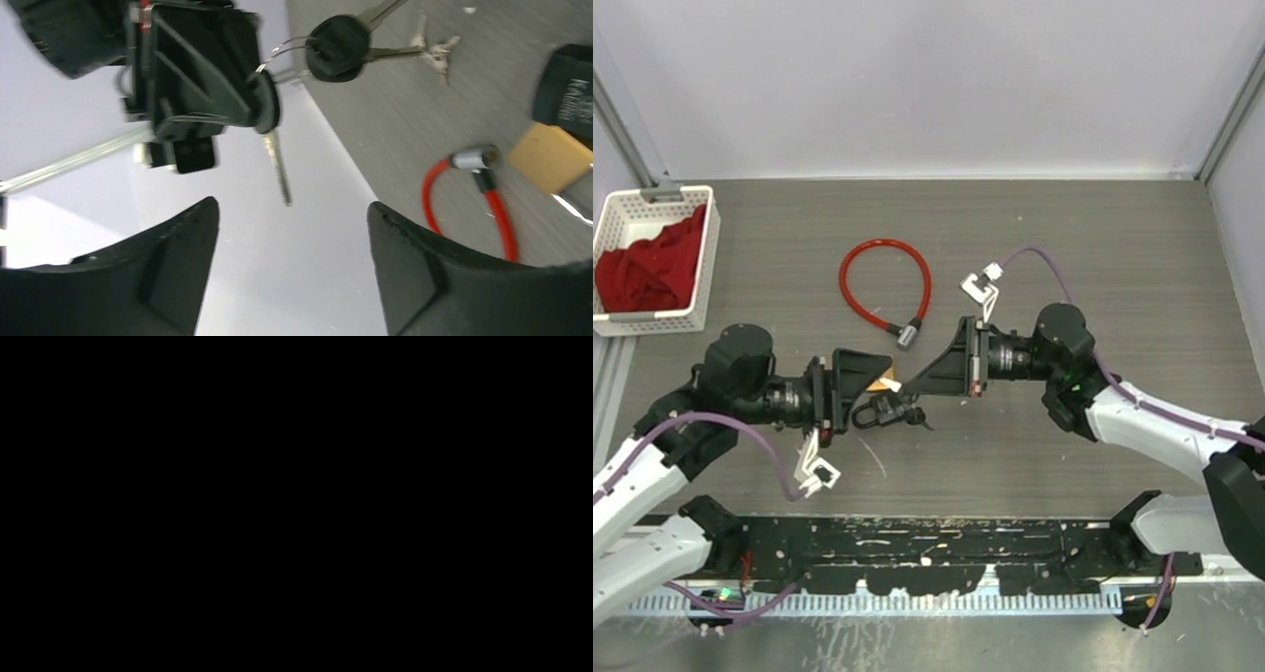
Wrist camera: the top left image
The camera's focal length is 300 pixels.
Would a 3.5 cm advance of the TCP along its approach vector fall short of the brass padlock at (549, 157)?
yes
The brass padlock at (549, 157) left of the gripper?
no
